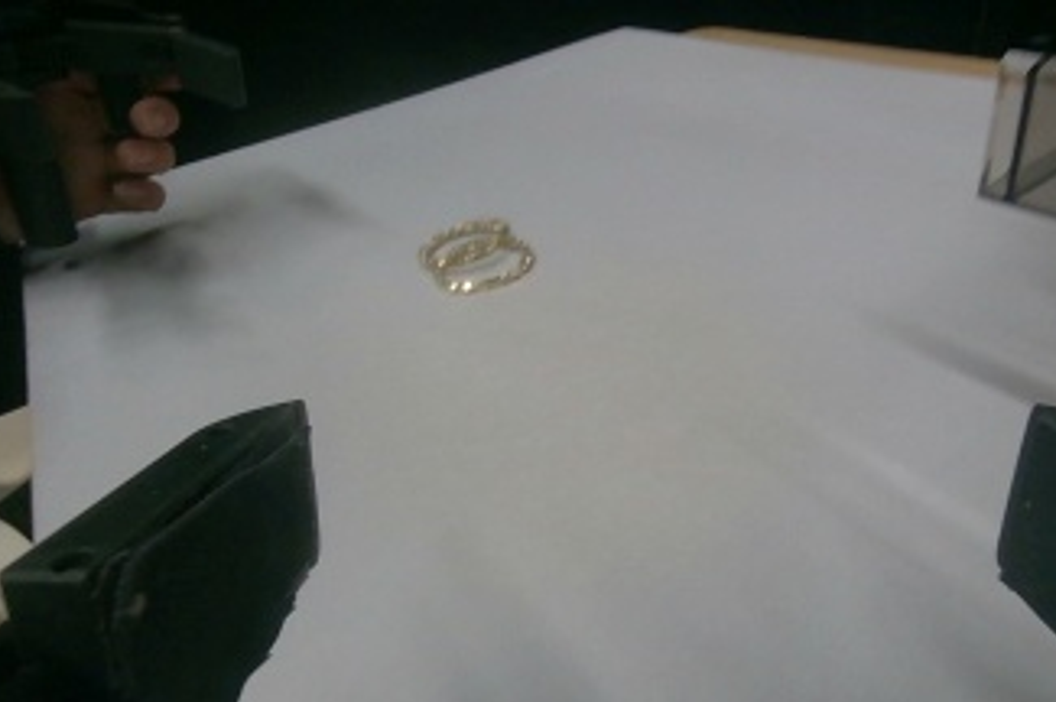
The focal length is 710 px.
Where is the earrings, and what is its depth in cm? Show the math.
Position in the image: (476, 255)
Edges: (430, 276), (517, 241)
Size in pixels = √((517 - 430)² + (276 - 241)²) = 94 px
Actual size ≈ 4.4 cm
Distance = focal length × actual size / size in pixels = 710 × 4.4 / 94 = 33.2 cm
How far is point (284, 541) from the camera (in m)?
0.078
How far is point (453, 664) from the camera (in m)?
0.162
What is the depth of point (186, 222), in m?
0.410
